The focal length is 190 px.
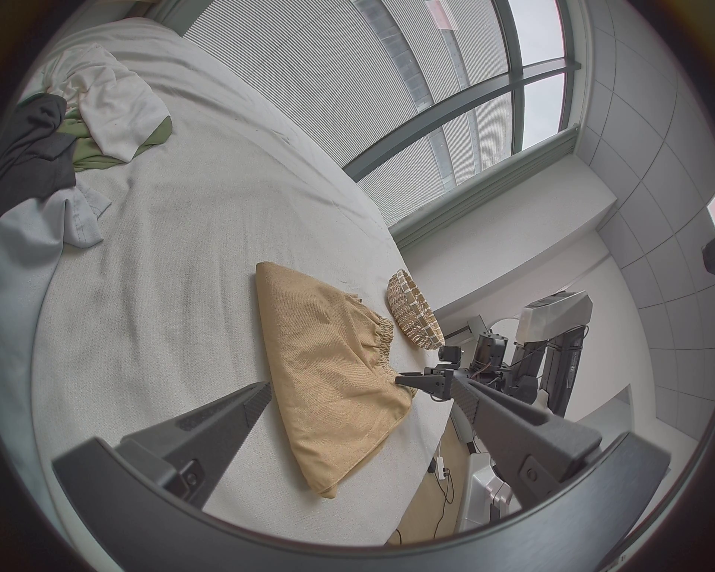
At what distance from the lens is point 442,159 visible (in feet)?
4.294

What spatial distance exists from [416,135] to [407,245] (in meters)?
1.142

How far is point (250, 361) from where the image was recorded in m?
0.168

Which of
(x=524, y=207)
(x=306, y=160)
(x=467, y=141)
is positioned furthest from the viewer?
(x=524, y=207)

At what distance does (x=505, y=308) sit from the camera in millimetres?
1943

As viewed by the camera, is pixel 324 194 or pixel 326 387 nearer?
pixel 326 387

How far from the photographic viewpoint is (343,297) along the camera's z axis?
0.288m

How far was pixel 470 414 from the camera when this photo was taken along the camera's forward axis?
0.065 metres

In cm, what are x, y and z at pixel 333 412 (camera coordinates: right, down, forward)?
(-2.3, 12.6, 17.1)

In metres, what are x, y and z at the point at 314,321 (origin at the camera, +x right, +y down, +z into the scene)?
(-0.047, 0.040, 0.214)

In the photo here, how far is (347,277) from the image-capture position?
0.428 meters

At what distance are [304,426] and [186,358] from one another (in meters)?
0.117

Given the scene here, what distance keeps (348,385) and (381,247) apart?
0.718m

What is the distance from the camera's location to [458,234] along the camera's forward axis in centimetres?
186.2

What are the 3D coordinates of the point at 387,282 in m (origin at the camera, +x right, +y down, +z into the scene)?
(0.105, -0.015, 0.656)

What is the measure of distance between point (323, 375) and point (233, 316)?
0.366 feet

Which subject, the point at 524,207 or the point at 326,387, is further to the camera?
the point at 524,207

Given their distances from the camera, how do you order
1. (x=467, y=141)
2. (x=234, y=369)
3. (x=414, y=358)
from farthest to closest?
(x=467, y=141) → (x=414, y=358) → (x=234, y=369)

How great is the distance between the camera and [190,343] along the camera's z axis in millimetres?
128

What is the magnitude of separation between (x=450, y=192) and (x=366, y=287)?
5.393ft

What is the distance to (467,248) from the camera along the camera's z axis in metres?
1.800

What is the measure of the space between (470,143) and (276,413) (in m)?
1.947

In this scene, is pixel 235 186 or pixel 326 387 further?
pixel 235 186
